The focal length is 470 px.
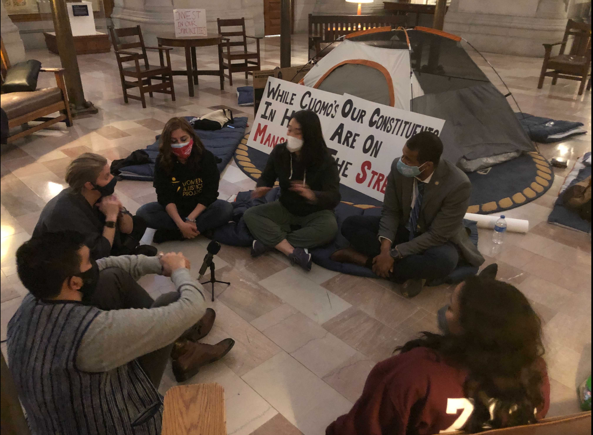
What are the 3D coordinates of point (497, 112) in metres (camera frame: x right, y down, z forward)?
(1.87, -0.98, 4.41)

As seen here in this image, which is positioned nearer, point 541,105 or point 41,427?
point 41,427

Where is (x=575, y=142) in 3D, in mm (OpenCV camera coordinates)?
(2911, -783, 4926)

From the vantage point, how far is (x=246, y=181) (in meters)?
4.03

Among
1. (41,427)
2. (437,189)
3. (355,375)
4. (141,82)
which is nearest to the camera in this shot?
(41,427)

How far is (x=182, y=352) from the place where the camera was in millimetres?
2045

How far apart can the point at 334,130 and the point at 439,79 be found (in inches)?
44.7

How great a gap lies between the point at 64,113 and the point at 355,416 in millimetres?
5037

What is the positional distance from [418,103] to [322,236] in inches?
68.1

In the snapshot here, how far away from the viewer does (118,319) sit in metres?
1.33

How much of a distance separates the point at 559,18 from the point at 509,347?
9158 mm

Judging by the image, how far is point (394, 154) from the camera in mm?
3578

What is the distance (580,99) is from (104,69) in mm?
7516

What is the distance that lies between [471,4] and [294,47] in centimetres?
380

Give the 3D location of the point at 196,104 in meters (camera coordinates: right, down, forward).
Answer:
(-1.31, -1.48, 6.20)

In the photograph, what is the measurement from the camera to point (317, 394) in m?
2.00

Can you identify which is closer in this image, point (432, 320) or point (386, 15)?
point (432, 320)

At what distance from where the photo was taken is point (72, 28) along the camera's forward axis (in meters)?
8.25

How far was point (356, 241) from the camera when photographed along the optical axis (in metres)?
2.80

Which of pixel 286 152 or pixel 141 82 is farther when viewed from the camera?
pixel 141 82

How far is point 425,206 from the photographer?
2.55 m

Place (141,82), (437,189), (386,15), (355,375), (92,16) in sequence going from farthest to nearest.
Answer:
(386,15) > (92,16) > (141,82) > (437,189) > (355,375)

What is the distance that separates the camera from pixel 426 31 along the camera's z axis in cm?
433
